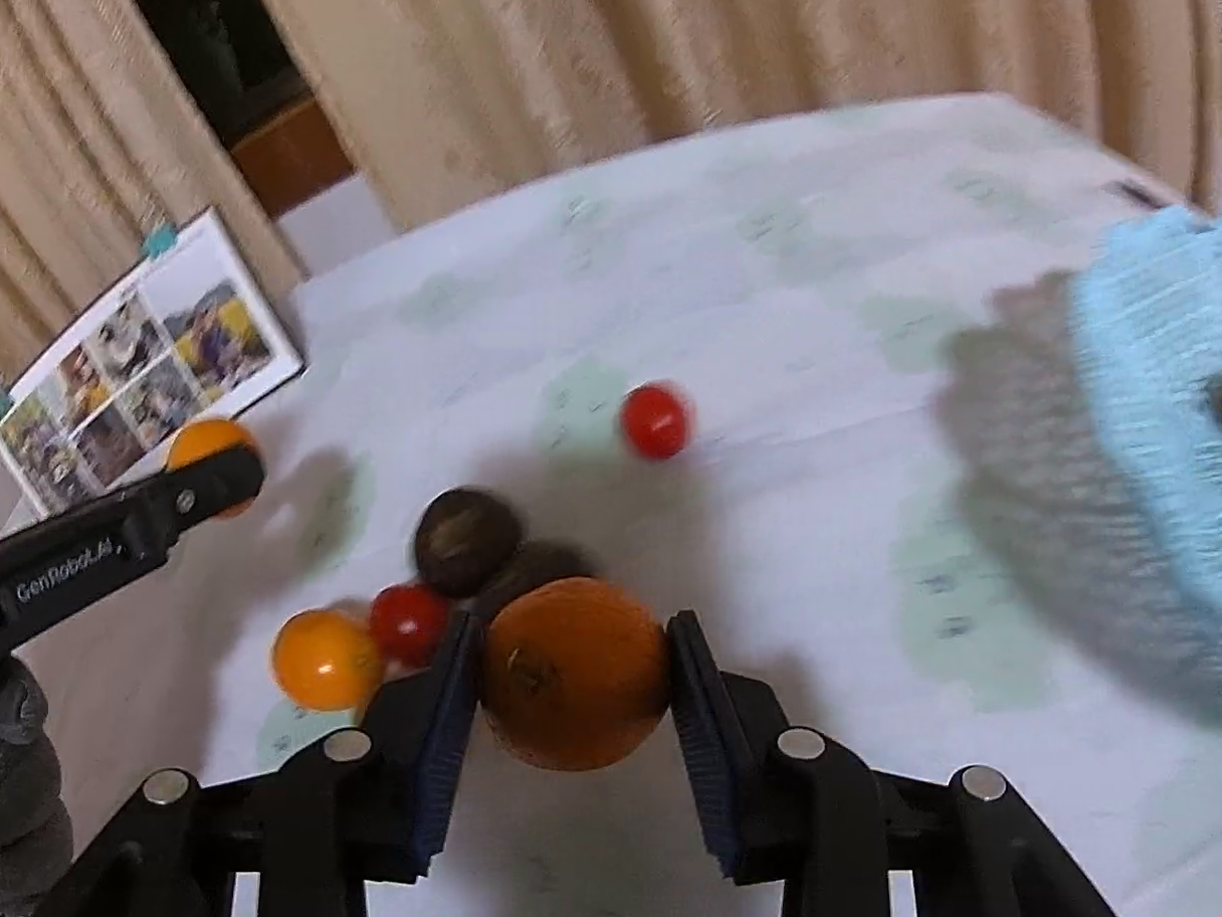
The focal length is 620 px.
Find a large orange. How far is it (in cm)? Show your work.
Location: (577, 667)
Edge pixels: (485, 673), (666, 673)
Span in pixels = 666 − 485 = 181 px
True span ≈ 3.3 cm
Distance from the camera = focal length × true span ÷ span in pixels = 620 × 3.3 ÷ 181 = 11.3 cm
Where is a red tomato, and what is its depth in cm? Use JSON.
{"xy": [404, 616], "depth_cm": 18.7}
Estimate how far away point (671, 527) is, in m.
0.202
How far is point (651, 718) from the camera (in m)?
0.108
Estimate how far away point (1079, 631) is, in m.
0.120
